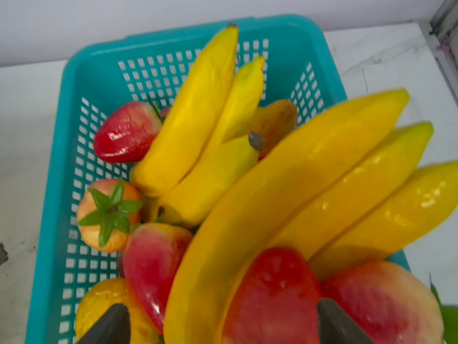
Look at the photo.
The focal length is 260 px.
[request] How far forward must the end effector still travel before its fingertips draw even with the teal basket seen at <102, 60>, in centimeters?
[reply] Still 23.0cm.
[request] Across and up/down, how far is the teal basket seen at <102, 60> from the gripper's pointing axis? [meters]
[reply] Move the gripper 0.120m left and 0.056m up.
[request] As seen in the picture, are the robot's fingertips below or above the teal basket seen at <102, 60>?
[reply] In the picture, the robot's fingertips are below the teal basket seen at <102, 60>.
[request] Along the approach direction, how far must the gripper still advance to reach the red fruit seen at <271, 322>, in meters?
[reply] Still 0.017m.
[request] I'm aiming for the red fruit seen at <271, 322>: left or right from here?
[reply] Hmm, right.
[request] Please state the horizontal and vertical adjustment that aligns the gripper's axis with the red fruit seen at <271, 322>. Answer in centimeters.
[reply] Move the gripper 2.5cm right and 3.0cm down.
